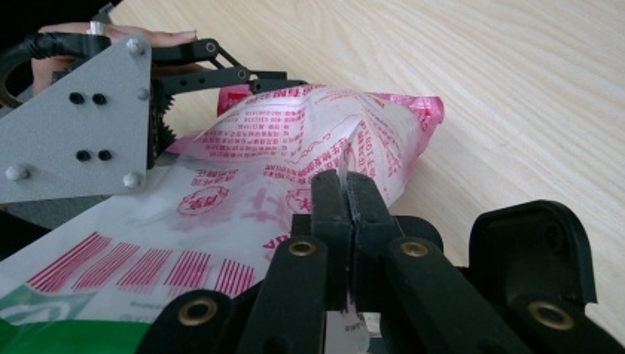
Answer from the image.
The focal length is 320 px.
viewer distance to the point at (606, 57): 25.0 centimeters.
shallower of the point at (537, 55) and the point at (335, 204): The point at (335, 204).
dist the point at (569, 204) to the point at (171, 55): 28.2 centimeters.
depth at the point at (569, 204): 23.3 centimeters.
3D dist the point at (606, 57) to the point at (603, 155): 8.0 centimeters.
